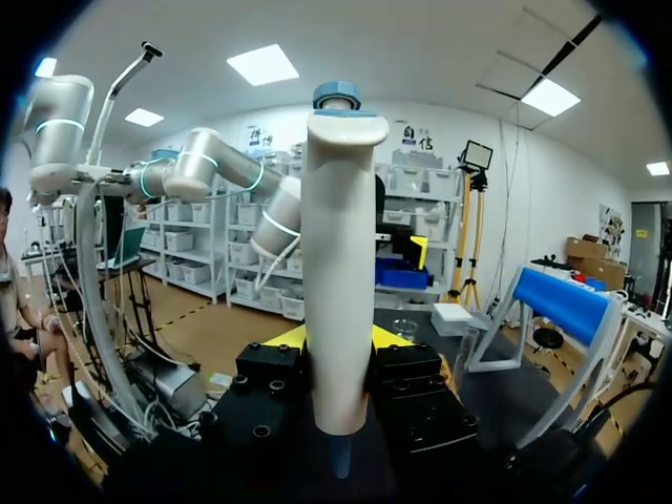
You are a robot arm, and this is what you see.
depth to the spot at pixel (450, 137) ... 218 centimeters
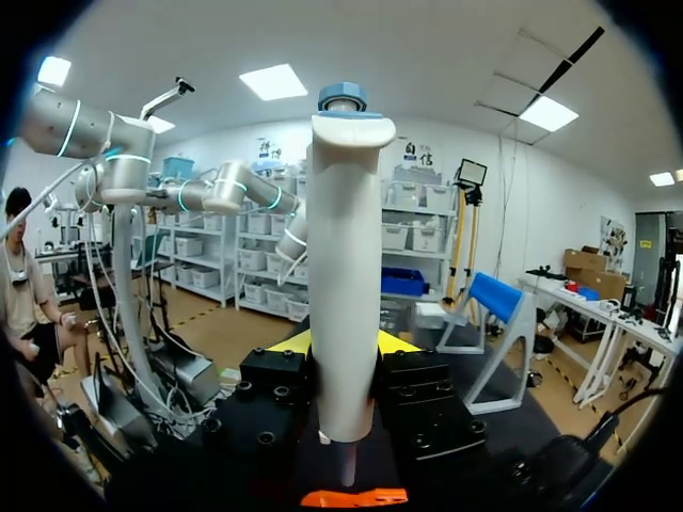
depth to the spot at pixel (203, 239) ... 311 centimeters
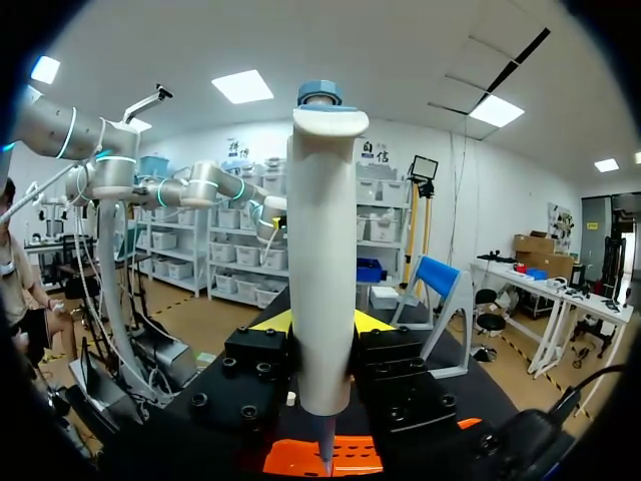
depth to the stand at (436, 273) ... 50 centimeters
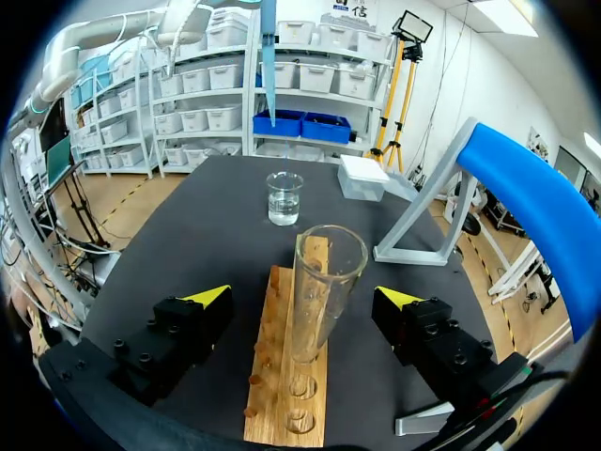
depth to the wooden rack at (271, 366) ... 17 centimeters
